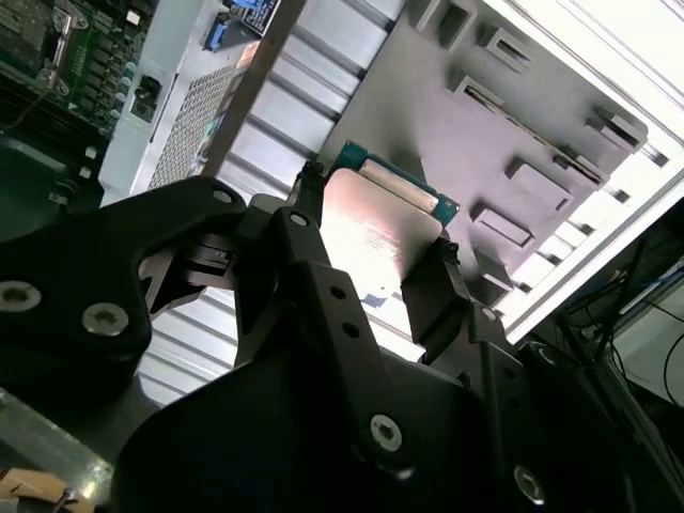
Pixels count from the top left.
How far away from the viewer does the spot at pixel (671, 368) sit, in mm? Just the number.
1373
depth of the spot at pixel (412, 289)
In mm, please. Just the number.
151
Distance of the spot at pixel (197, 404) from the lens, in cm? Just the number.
6
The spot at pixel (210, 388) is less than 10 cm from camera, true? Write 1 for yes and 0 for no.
1
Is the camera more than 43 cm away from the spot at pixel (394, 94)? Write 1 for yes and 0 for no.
0
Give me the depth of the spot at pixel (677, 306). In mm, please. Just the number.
1245
